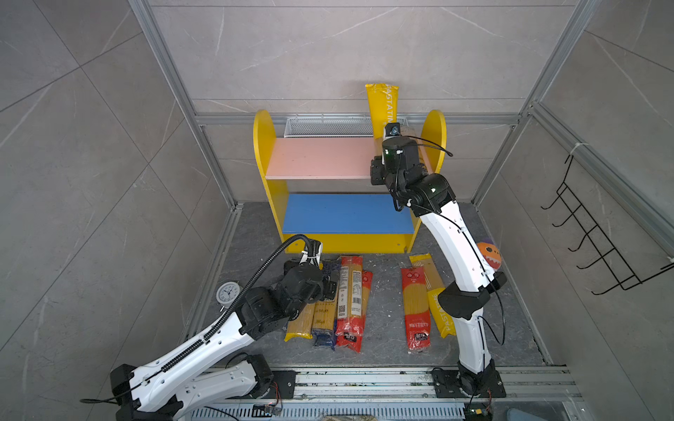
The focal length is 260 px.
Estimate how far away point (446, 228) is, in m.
0.490
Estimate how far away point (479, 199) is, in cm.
123.9
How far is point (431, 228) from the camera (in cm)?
51.7
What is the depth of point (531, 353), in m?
0.814
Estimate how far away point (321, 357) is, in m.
0.803
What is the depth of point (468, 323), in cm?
56.6
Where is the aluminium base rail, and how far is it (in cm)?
(412, 394), 74.6 cm
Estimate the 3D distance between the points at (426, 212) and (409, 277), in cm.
50.6
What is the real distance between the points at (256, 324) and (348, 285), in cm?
48.4
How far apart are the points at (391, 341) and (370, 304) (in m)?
0.139
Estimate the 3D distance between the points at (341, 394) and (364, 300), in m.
0.284
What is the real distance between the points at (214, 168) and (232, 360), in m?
0.746
